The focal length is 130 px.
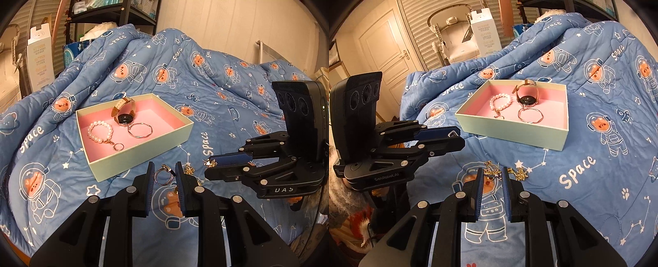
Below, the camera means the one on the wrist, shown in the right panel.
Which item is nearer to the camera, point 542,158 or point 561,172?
point 561,172

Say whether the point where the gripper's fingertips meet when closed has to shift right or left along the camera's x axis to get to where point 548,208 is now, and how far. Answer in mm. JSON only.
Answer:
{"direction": "right", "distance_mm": 35}

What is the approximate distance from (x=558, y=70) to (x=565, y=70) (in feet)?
0.070

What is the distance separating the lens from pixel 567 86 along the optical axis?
289 millimetres

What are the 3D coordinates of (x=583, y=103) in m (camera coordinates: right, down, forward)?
(0.218, -0.085, 0.241)

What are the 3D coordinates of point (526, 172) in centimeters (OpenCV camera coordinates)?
(4.8, 5.0, 17.6)

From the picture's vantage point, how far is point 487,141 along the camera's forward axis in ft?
0.763

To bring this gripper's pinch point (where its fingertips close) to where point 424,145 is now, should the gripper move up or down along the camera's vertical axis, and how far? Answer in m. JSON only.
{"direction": "up", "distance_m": 0.030}

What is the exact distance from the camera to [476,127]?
230 mm

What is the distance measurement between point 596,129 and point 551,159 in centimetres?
12.3

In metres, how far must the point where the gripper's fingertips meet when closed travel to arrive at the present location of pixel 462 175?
0.085

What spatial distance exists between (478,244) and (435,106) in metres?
0.340

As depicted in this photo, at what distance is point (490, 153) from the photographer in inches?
8.44

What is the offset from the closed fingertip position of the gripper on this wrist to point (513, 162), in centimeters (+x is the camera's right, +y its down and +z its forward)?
(3.1, 0.1, 6.4)

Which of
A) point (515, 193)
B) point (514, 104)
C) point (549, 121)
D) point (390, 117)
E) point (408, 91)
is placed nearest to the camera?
point (515, 193)

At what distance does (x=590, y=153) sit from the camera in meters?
0.163

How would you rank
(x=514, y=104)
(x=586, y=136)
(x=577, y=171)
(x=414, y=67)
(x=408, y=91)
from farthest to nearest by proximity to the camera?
1. (x=414, y=67)
2. (x=408, y=91)
3. (x=514, y=104)
4. (x=586, y=136)
5. (x=577, y=171)

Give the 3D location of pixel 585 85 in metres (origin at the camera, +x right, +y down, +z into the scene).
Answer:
(0.251, -0.145, 0.252)

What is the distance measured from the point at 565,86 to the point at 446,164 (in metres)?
0.291

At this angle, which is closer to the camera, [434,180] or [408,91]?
[434,180]

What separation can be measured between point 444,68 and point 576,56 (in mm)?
394

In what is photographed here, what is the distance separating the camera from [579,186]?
138 mm

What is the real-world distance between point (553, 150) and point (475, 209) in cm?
16.4

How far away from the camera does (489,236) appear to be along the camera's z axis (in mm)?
123

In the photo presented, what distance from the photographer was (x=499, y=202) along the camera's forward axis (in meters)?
0.155

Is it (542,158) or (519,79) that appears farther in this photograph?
(519,79)

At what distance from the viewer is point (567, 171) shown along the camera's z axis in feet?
0.520
